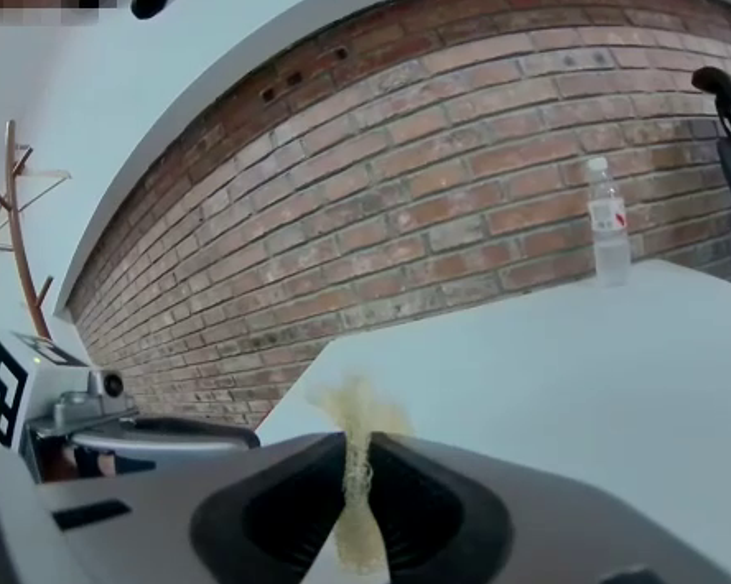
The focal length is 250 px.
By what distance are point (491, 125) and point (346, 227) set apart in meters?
0.357

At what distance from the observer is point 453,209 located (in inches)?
18.22

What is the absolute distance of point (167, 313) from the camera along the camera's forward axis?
2.528 feet

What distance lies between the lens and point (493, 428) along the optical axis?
205 millimetres

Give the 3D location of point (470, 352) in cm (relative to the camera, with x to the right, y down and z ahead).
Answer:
(15.7, 9.0, 34.9)

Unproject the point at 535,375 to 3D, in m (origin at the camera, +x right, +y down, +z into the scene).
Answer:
(0.200, 0.095, 0.247)

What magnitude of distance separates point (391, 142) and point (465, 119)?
0.151 meters

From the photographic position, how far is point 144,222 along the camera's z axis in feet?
2.275

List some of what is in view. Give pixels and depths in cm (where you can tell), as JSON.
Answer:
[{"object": "plastic bottle", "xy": [609, 221]}, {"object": "brick wall", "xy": [479, 188], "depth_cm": 43.9}, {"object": "bare wooden coat stand", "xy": [15, 221]}]

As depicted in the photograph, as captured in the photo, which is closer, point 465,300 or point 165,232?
point 465,300

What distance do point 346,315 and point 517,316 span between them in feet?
1.191

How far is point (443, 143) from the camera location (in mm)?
434

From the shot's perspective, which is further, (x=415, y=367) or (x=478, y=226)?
(x=478, y=226)

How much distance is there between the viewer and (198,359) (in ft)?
2.576

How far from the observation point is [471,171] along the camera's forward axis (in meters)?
0.435

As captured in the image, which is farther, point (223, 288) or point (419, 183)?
point (223, 288)

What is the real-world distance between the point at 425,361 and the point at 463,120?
45.0cm

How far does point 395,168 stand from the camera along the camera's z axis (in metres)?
0.470
